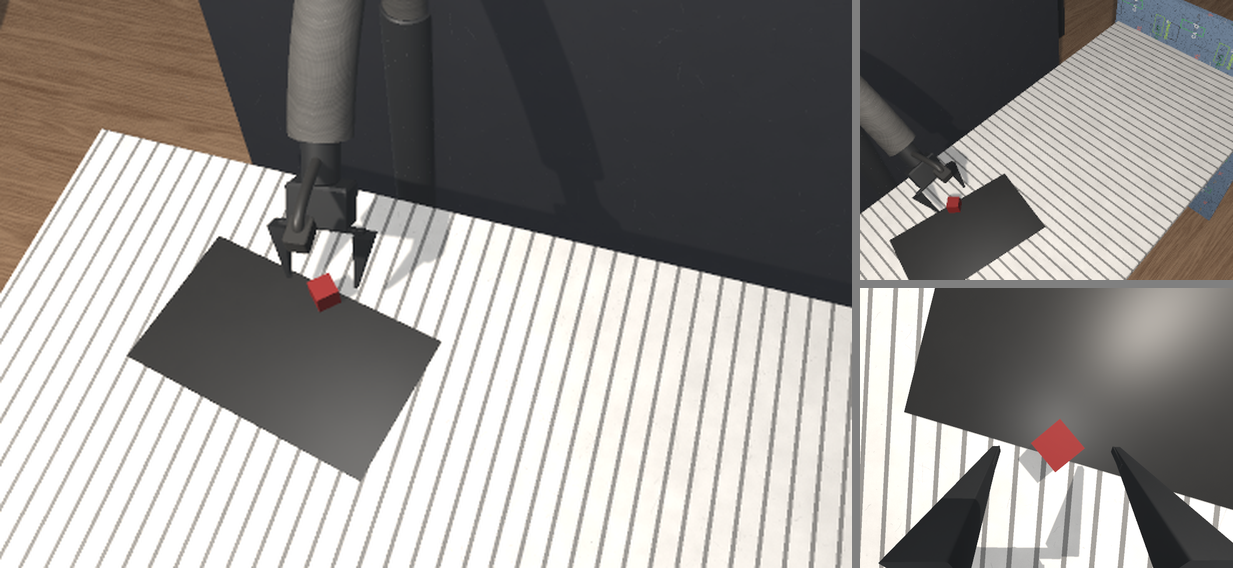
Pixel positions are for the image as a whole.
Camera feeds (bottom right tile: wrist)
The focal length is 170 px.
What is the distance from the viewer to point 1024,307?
0.166 m

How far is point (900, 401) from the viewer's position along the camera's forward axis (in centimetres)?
17.8

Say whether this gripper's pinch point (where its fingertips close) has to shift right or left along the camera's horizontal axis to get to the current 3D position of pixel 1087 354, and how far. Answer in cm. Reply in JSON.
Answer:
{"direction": "right", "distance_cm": 3.2}

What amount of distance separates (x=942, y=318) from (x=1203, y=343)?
254mm

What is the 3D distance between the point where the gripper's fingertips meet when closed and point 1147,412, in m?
0.100

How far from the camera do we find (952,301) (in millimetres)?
171

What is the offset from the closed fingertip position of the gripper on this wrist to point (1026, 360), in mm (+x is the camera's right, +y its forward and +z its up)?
(-28, 40, 83)

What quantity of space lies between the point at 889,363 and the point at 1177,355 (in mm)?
288

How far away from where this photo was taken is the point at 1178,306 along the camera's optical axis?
0.515 ft

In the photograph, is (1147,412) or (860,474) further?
(860,474)

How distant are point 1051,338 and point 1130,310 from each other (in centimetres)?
7.8

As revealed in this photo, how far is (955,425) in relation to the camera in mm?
174

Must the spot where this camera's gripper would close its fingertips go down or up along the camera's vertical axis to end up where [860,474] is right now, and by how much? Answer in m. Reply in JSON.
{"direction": "down", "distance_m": 0.035}

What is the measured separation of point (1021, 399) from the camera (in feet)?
0.553

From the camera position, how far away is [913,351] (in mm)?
176

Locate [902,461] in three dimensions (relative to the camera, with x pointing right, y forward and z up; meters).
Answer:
(-0.153, 0.179, -0.036)

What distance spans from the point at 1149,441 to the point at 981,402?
0.170 meters

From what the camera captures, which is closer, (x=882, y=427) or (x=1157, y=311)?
(x=1157, y=311)

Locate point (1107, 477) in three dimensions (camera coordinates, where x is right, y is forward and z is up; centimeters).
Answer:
(6.0, 16.6, -4.9)

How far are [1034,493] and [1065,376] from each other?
0.399 ft

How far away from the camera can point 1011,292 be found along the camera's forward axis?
0.167m

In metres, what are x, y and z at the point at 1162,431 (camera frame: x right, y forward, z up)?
(0.111, 0.161, -0.004)

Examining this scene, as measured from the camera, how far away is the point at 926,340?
17.3cm

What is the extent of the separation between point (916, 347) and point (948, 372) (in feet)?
0.146
